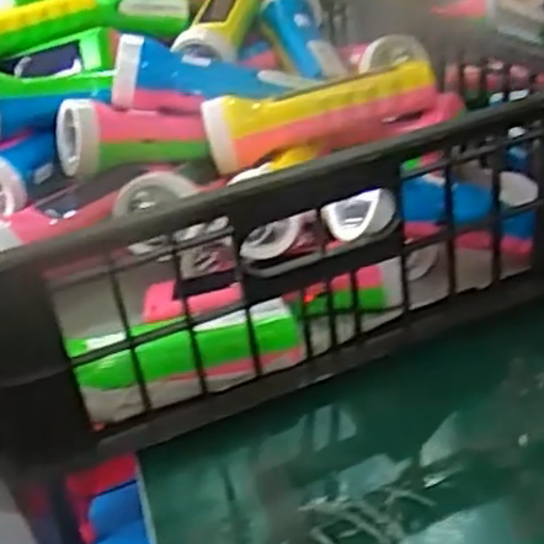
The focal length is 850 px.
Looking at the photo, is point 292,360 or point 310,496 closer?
point 310,496

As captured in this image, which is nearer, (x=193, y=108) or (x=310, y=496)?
(x=310, y=496)

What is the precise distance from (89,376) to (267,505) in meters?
0.116

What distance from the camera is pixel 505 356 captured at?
1.616 feet

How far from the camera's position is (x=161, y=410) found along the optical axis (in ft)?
1.562

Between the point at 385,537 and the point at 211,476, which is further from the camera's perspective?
the point at 211,476

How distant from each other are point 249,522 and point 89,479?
0.858 m

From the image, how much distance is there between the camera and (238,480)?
45.2 cm

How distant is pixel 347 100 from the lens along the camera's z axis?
1.917 feet

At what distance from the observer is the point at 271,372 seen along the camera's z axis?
491 mm

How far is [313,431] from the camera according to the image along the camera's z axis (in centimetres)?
47.0

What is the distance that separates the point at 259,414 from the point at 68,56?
415 millimetres

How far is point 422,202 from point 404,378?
0.335 ft

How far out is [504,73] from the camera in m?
0.573

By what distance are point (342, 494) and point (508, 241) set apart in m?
0.196

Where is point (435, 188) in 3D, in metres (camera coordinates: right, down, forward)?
(0.095, -0.048, 0.493)

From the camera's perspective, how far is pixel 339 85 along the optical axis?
586mm

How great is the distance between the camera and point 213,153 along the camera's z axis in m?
0.599

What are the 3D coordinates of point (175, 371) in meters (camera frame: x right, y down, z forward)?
(-0.054, 0.055, 0.477)

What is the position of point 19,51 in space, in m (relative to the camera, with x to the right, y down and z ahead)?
(-0.206, -0.180, 0.703)

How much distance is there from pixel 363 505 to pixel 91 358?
0.508 ft

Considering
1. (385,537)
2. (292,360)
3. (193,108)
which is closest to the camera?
(385,537)

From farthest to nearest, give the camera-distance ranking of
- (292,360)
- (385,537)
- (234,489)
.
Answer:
(292,360) → (234,489) → (385,537)
